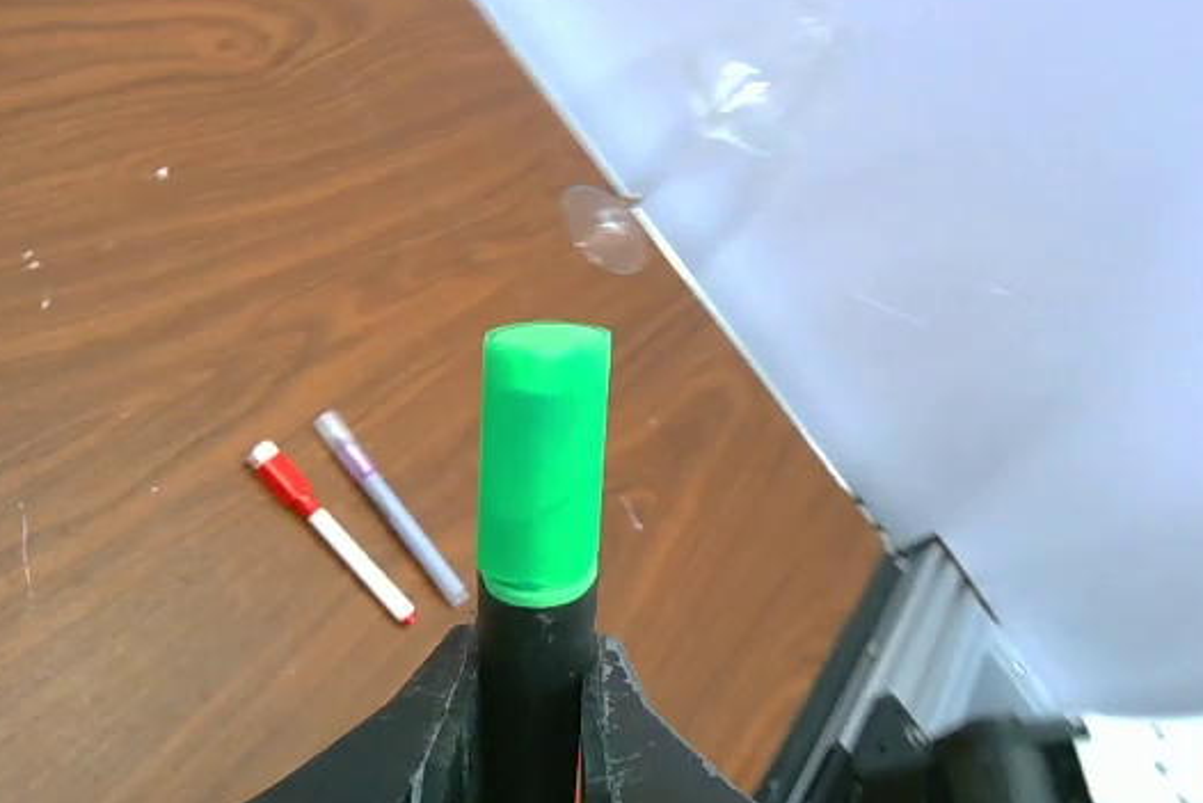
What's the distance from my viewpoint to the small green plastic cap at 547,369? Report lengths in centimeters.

10.5cm

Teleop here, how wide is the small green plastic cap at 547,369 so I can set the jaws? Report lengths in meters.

0.015m

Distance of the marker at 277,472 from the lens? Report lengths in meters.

0.422m

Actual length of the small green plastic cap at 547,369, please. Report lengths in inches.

1.4in

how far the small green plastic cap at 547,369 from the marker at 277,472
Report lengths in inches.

13.7in

